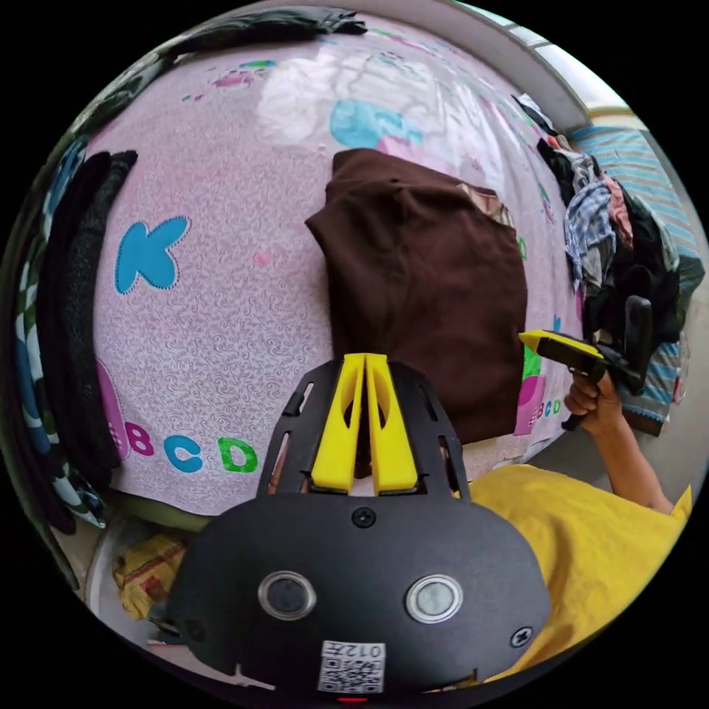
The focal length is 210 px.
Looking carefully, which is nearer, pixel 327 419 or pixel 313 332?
pixel 327 419

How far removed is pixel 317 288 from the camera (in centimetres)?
19.3

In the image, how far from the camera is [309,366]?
200 millimetres

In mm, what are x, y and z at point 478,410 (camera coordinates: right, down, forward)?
(172, 71, 260)

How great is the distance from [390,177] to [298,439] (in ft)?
0.840

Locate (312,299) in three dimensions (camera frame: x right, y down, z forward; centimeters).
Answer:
(-4.4, -5.9, 19.3)

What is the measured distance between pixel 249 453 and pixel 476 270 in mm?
357

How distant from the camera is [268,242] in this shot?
17.2 cm

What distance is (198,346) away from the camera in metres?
0.166

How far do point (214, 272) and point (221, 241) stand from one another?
1.22 inches

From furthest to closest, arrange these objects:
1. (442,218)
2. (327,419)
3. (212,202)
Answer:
1. (442,218)
2. (212,202)
3. (327,419)

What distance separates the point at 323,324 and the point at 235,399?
0.116 m

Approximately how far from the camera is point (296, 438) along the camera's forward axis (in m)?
0.074

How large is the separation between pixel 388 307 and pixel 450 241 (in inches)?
5.38

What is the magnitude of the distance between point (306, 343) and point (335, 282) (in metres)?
0.064

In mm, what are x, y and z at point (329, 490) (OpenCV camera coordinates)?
(-9, 43, 61)

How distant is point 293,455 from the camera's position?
0.068m

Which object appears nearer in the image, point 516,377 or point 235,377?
point 235,377

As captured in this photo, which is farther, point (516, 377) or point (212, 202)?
point (516, 377)

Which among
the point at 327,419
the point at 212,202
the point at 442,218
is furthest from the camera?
the point at 442,218

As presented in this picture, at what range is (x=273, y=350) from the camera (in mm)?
189

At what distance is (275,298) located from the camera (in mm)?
184

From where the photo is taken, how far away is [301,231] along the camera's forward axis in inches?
7.08
